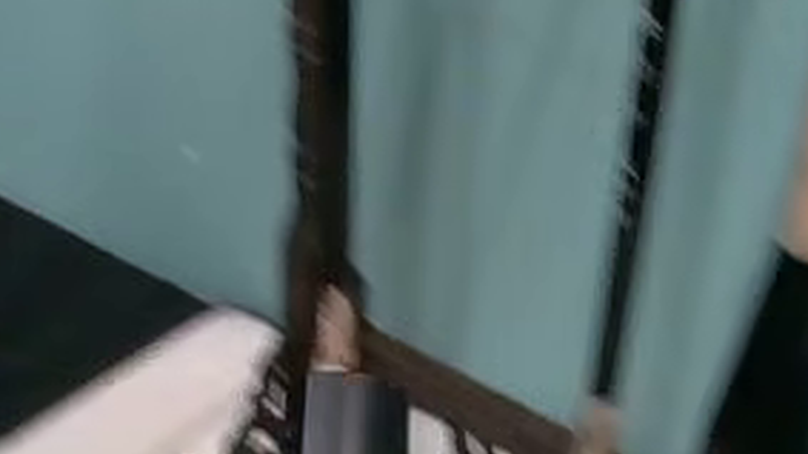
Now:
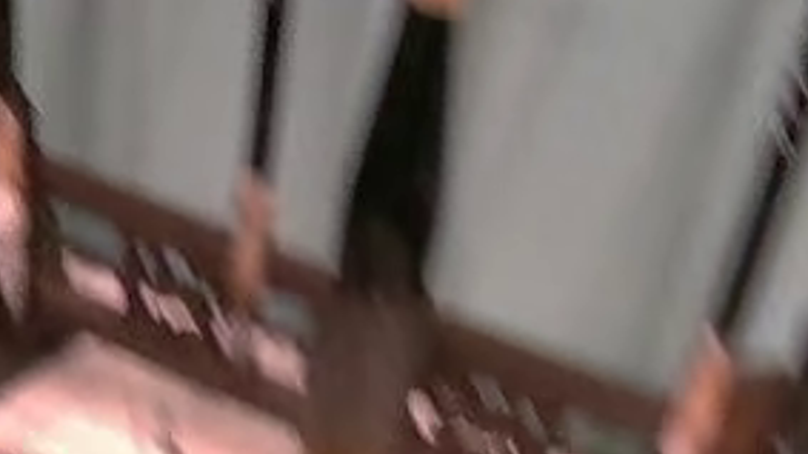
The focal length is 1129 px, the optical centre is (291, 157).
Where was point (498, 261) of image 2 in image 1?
hidden
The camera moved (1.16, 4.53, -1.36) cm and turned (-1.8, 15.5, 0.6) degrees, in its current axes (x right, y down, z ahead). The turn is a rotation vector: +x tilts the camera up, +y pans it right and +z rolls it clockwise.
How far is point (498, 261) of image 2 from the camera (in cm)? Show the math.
Match in image 1: hidden, so can't triangulate
Estimated depth ≈ 47.3 cm
